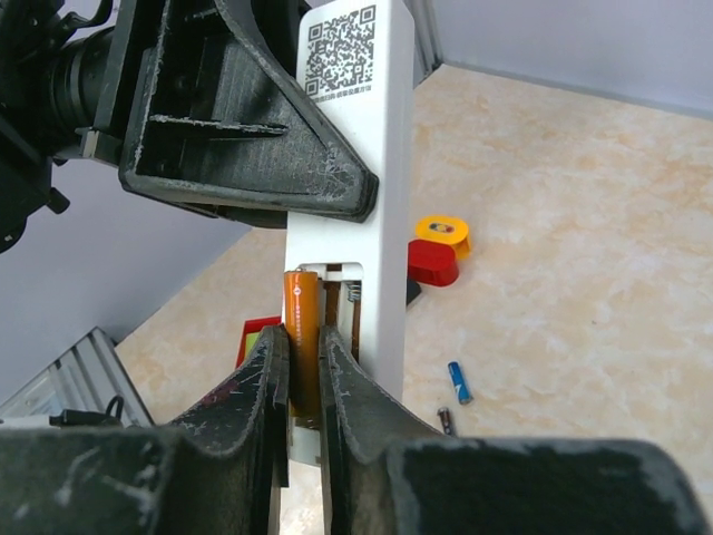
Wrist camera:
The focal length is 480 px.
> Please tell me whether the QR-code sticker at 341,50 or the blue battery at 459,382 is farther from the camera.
blue battery
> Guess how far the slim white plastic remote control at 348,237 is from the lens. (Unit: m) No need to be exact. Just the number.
0.14
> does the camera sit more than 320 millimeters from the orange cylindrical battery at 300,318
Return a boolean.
False
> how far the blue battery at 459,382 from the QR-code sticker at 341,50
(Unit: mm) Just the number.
379
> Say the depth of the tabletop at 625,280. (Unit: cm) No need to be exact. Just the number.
50
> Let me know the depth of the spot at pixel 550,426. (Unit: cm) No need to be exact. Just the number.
43
